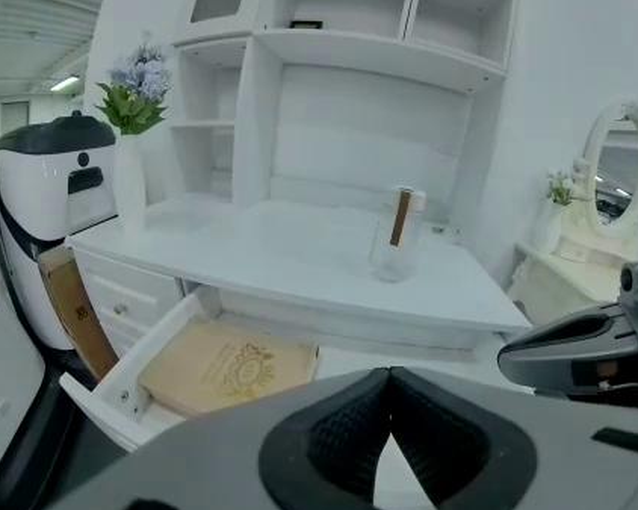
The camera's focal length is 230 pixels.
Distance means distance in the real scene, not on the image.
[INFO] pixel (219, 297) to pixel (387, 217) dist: 35.5 centimetres
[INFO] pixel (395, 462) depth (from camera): 21.2 centimetres
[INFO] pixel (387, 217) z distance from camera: 33.9 centimetres
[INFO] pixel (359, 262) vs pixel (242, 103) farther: Pixel (242, 103)
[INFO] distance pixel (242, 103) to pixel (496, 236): 103.0 centimetres
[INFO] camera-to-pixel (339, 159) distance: 81.3 centimetres
